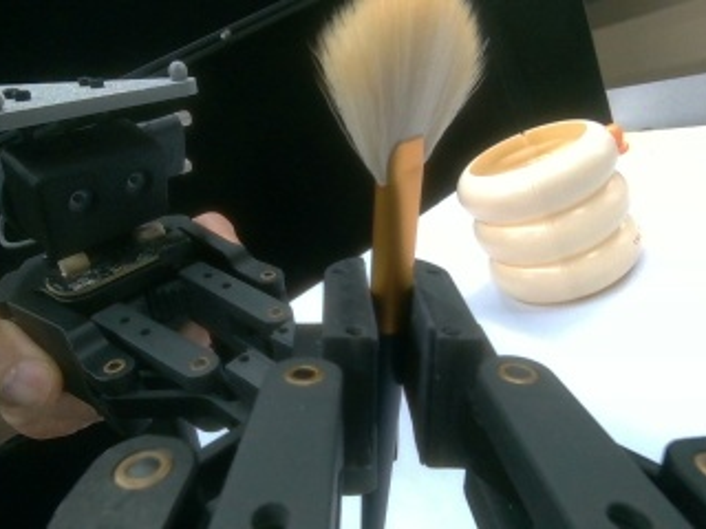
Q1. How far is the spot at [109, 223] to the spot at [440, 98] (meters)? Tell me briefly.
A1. 0.122 m or so.

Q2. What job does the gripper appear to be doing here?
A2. The gripper seems to be holding a brush upright between its jaws, near a cream-coloured ringed object on a white surface.

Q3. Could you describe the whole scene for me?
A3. In the foreground, black gripper jaws hold a brush with a fluffy pale head and an orange-brown upper handle. To the right, a cream-coloured hollow object shaped like three stacked rings sits on a white surface. On the left, fingers are visible around another black mechanical device, and much of the background is black.

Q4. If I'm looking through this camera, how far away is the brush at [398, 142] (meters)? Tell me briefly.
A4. Its depth is about 0.082 m.

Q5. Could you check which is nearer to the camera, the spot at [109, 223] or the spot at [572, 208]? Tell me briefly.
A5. It's the spot at [109, 223].

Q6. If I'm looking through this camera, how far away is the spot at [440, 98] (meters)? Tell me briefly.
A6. 0.081 m.

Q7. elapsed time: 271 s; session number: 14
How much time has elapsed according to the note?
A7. The elapsed time is 271 s.

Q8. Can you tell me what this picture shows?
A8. It shows a dark gripper holding a brush with pale bristles, with a cream-coloured object made of stacked rings on a white surface and another gripper-like device held by a hand on the left.

